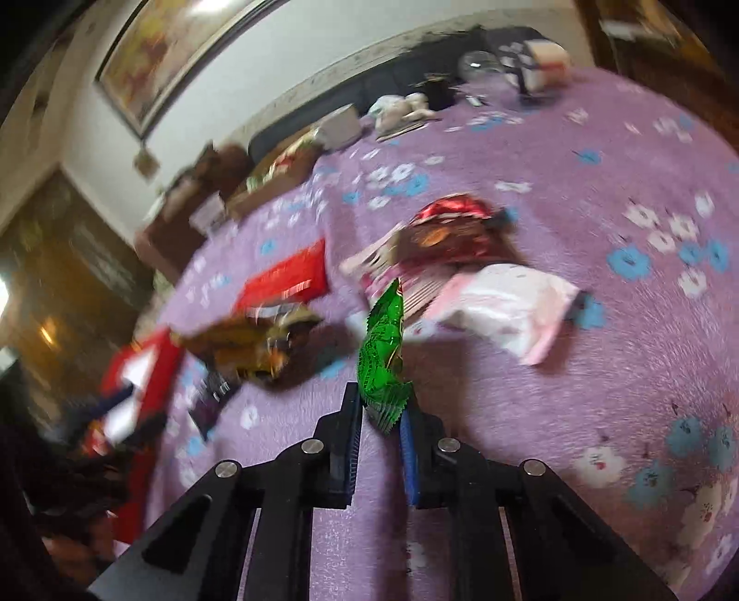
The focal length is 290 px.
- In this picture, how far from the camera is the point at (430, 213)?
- 17.5 cm
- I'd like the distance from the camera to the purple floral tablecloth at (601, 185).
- 14.2 cm
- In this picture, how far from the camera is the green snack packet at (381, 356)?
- 10.3 cm
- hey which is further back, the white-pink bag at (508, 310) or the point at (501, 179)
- the point at (501, 179)
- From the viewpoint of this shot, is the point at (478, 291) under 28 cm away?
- yep
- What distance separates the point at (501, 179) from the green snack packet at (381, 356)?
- 18.3 cm
